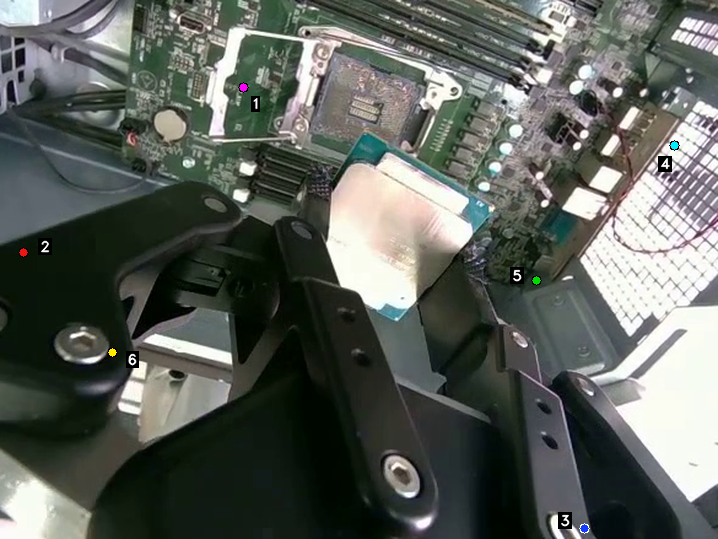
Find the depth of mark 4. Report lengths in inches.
10.7
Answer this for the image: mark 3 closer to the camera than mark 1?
Yes
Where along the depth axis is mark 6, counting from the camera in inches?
2.4
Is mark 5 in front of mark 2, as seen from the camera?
No
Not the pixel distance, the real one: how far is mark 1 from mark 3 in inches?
11.4
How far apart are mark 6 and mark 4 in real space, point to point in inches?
12.0
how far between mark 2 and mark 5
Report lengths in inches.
13.3
